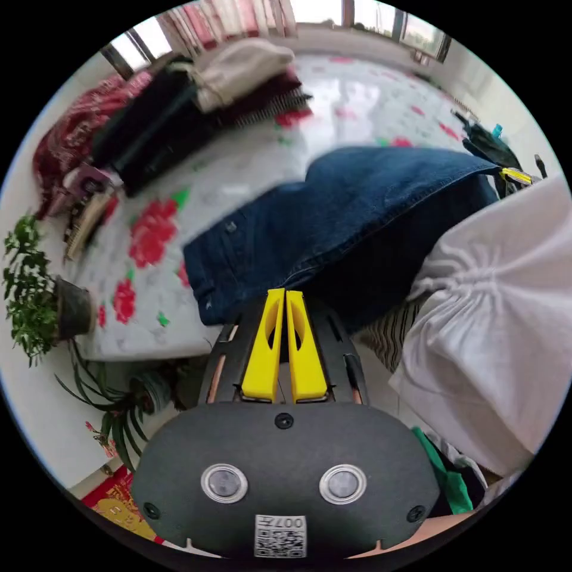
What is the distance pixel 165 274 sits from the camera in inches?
12.68

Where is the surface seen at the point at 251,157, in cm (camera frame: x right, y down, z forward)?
(-9.4, -33.8, 33.2)

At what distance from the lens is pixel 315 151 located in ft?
1.059

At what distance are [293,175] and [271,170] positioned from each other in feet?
0.182

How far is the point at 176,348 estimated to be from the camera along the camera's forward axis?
310 millimetres

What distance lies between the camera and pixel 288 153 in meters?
0.327

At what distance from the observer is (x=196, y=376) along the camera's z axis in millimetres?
786

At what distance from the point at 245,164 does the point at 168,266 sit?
306 mm

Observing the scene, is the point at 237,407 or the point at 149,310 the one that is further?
the point at 149,310

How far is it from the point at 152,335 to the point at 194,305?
156 millimetres

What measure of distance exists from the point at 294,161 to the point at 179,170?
0.340 meters

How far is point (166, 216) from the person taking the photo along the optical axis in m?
0.336

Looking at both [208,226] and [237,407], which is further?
[208,226]

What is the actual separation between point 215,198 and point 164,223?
15.3 centimetres

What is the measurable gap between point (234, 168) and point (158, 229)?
248 millimetres

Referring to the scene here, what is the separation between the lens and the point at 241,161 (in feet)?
1.094

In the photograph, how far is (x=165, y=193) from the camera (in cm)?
34.3

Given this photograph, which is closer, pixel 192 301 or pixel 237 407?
pixel 237 407

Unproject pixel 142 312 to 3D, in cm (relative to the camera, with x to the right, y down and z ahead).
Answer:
(-37.0, 5.0, 32.0)

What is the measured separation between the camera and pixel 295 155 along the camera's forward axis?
1.065ft

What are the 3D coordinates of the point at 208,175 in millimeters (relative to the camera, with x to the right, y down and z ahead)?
(-208, -300, 337)
